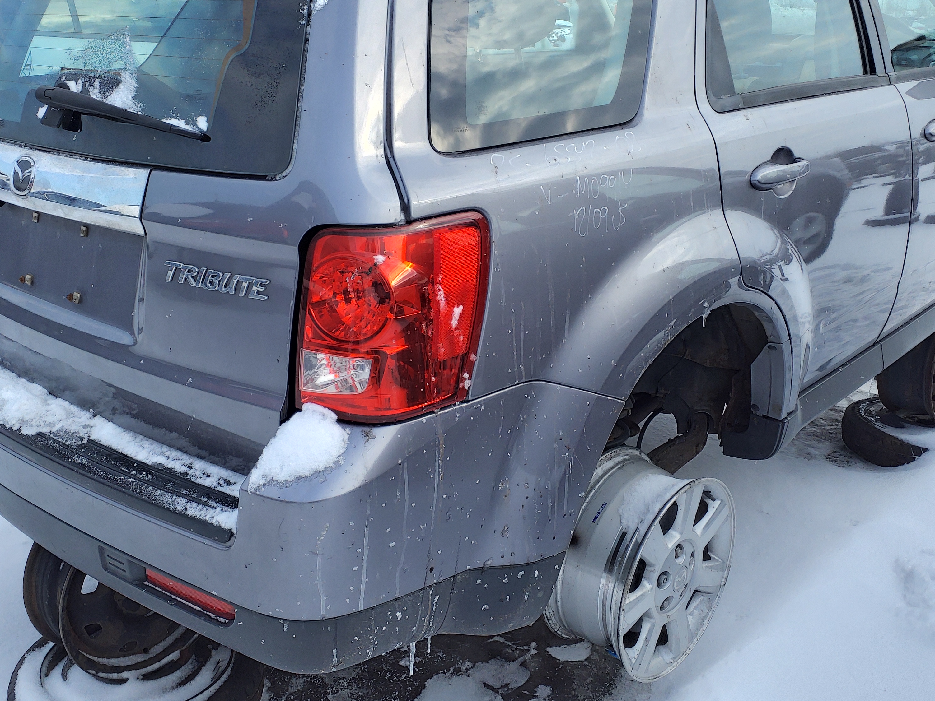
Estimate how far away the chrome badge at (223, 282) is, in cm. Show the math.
Edge pixels: (166, 271), (265, 290)
Actual span ~ 14.8 cm
Apparent span = sqrt((265 - 166)**2 + (290 - 271)**2) = 101 px
Focal length ~ 960 px
Distance = focal length * actual span / apparent span = 960 * 14.8 / 101 = 140.7 cm
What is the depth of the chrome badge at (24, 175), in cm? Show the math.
Edge pixels: (28, 156), (19, 193)
Actual span ~ 6.6 cm
Apparent span = sqrt((28 - 19)**2 + (193 - 156)**2) = 38 px
Distance = focal length * actual span / apparent span = 960 * 6.6 / 38 = 166.7 cm
